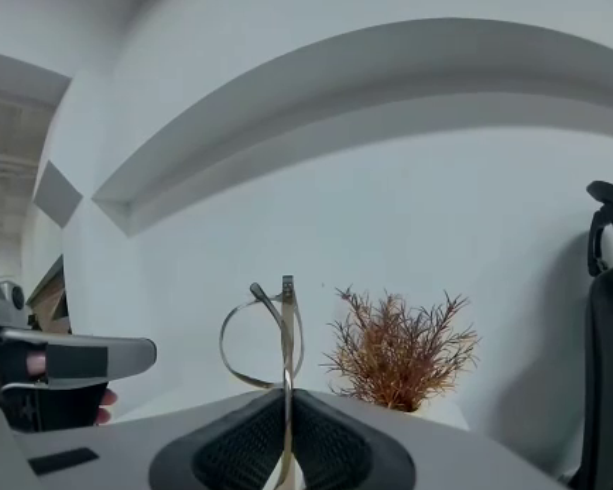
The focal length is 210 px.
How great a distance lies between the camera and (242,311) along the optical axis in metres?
0.500

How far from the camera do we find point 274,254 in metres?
0.484

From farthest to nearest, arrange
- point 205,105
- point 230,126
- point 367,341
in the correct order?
point 230,126 → point 205,105 → point 367,341

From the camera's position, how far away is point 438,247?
1.232 ft

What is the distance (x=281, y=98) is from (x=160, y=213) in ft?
1.700

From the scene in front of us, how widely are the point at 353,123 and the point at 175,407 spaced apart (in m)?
0.841

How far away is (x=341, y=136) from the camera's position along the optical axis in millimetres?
459

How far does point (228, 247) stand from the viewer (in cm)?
52.7

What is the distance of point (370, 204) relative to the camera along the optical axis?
42.6 cm

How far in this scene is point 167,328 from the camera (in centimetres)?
58.8

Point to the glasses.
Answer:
(287,328)

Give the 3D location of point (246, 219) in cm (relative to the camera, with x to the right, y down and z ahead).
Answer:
(-14.7, -6.5, 51.7)

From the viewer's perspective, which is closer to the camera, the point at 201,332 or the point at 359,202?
the point at 359,202

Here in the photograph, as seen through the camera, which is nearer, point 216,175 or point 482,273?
point 482,273

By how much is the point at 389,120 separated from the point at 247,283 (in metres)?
0.489

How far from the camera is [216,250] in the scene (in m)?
0.539

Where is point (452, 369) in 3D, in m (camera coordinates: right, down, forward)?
(0.224, 0.177, 0.251)

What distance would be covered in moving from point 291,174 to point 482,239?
16.46 inches
